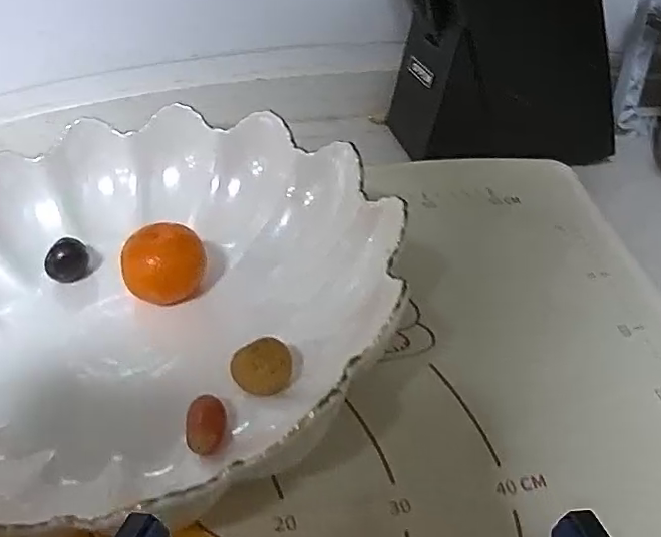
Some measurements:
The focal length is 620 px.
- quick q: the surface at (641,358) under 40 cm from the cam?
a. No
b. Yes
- b.
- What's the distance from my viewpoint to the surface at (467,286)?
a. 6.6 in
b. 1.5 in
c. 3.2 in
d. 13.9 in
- d.
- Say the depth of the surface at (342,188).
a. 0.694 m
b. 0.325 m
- b.
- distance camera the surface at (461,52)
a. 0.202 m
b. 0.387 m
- b.
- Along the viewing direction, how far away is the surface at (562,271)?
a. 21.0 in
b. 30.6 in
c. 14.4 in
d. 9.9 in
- c.
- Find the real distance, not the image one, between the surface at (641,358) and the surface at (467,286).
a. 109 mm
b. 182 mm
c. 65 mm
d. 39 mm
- a.
